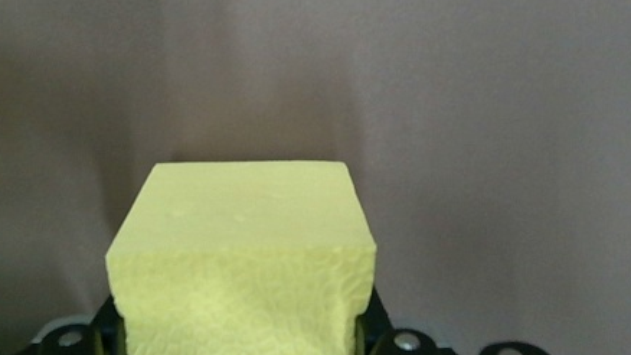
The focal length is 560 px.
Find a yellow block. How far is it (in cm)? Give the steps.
Location: (242, 261)
Endpoints: (115, 300), (366, 300)
Apparent span = 366 - 115 = 251 px
Physical span ≈ 5.6 cm
Depth = focal length × physical span / apparent span = 560 × 5.6 / 251 = 12.5 cm
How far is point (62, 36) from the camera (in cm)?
17.4
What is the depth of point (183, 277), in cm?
12.3
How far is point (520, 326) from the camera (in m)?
0.199
